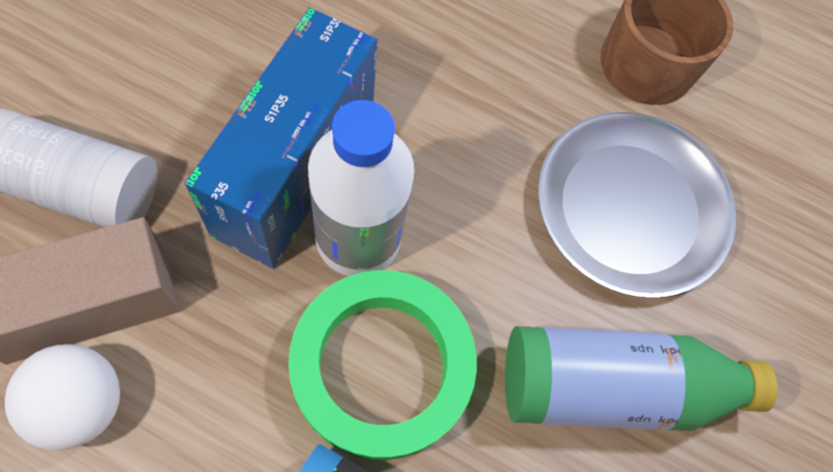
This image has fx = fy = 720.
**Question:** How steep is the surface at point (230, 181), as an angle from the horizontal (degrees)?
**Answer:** 0

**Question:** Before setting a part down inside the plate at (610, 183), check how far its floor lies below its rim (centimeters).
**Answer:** 1.3

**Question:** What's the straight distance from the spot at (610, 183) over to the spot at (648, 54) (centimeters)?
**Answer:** 9.0

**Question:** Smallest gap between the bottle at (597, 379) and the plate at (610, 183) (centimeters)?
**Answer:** 2.9

